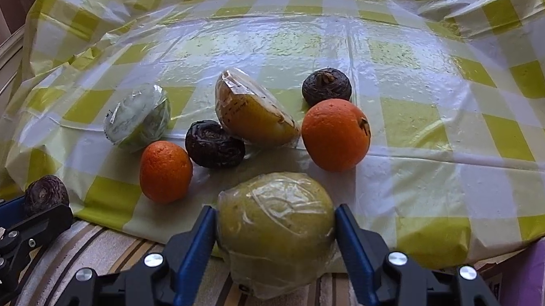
Moving a pointer rightward across the image, is the small orange @ (335, 131) reached after the dark fruit @ (210, 146)?
yes
Counting items across the picture from one side, which side, left or right, should you count from for the small orange @ (335, 131) to be counted before the dark fruit @ (210, 146)?
right
